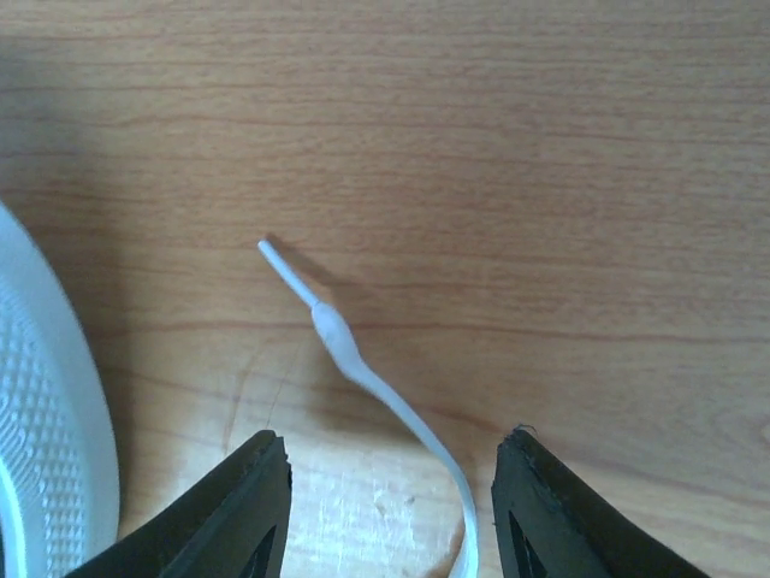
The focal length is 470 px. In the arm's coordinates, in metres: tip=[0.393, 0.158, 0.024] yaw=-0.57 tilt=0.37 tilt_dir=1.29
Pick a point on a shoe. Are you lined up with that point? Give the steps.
Shoe: at (60, 494)
Spot straight below the gripper: (397, 430)
Offset right in the image ≈ -0.064 m
Offset up in the image ≈ -0.006 m
Image right, in the arm's axes = (cos(yaw), sin(yaw)) = (cos(-0.57), sin(-0.57)) = (0.842, -0.540)
Image up, in the arm's axes = (-sin(yaw), cos(yaw)) = (0.540, 0.842)
Move = offset right × image right + offset up × image up = -0.064 × (0.842, -0.540) + (-0.006) × (0.540, 0.842) = (-0.057, 0.030) m
Target = tip + move = (0.393, 0.158) + (-0.057, 0.030) = (0.336, 0.188) m
Length of the move = √((-0.057)² + 0.030²) = 0.064 m
Lined up (within 0.02 m)? 0.064 ≥ 0.02, so no
